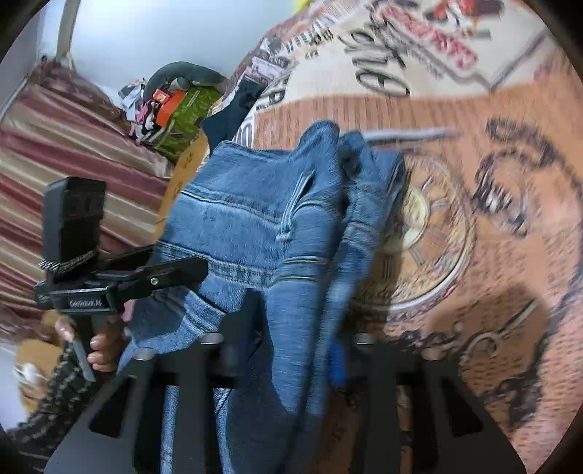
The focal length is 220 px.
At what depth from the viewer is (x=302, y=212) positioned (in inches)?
4.55

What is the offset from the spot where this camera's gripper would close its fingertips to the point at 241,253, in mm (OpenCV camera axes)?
(-29, -29, 12)

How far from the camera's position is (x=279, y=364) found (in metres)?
0.087

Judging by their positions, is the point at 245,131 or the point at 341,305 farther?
the point at 245,131

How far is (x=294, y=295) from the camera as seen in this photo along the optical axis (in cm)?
9.6

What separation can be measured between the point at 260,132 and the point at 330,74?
0.373 feet

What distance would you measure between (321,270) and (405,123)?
0.549 ft

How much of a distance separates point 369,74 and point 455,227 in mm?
200

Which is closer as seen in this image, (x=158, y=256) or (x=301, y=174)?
(x=301, y=174)

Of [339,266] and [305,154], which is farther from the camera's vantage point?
[305,154]

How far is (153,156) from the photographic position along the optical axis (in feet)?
5.113

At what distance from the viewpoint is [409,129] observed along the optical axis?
0.529 feet

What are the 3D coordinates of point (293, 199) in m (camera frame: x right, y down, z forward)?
(0.005, -0.026, 0.134)

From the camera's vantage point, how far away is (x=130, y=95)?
1.247 m

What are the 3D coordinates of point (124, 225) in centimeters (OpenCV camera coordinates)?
(-118.2, -11.9, 135.2)

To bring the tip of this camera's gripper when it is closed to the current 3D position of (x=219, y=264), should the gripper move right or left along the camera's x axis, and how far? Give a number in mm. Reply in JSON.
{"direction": "left", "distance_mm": 45}

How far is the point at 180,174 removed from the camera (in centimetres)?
78.8

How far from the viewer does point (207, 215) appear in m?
0.163

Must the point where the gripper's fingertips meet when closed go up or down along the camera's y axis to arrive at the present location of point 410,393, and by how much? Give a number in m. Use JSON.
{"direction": "down", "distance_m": 0.019}

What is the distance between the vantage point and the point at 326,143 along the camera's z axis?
0.132m

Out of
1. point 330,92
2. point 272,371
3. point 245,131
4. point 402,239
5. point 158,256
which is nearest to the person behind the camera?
point 272,371

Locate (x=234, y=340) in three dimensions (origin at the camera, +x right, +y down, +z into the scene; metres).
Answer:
(-0.019, 0.038, 0.080)

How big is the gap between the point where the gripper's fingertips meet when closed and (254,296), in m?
0.027

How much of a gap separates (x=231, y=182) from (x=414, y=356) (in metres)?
0.163

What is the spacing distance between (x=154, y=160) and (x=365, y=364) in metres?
1.999

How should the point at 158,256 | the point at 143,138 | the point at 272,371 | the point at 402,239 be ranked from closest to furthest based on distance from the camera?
1. the point at 272,371
2. the point at 402,239
3. the point at 158,256
4. the point at 143,138
